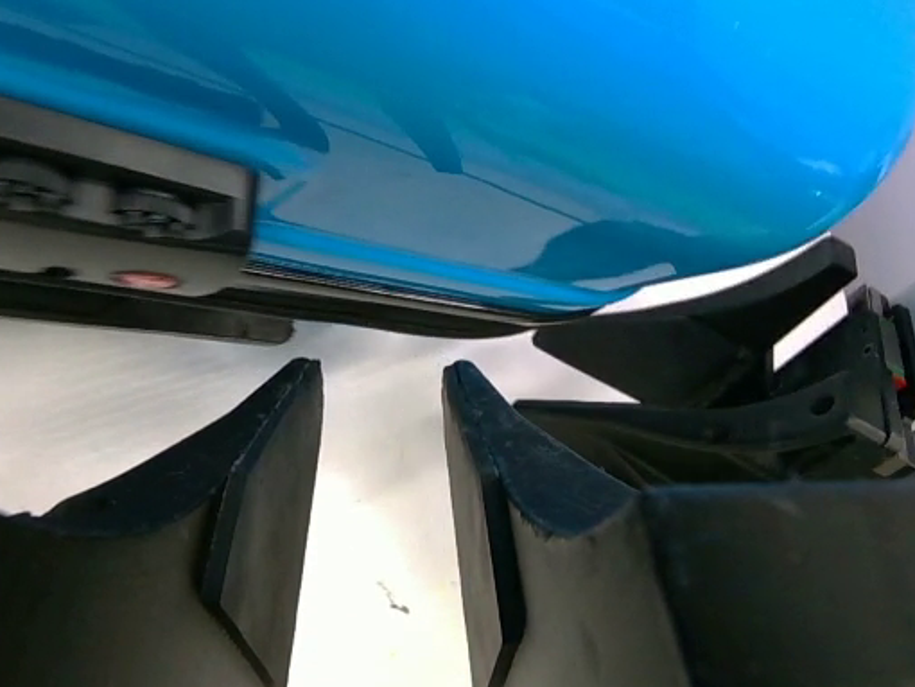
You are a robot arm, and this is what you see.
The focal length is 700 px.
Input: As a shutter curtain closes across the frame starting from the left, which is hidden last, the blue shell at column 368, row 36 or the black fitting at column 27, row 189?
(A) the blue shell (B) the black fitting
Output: (A) the blue shell
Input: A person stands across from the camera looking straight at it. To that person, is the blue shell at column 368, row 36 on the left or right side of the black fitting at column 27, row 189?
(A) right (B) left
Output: (B) left
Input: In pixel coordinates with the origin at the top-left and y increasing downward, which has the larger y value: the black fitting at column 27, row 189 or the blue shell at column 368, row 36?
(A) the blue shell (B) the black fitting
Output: (B) the black fitting
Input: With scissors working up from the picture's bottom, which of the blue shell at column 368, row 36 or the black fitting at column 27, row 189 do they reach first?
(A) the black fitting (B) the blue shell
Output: (A) the black fitting
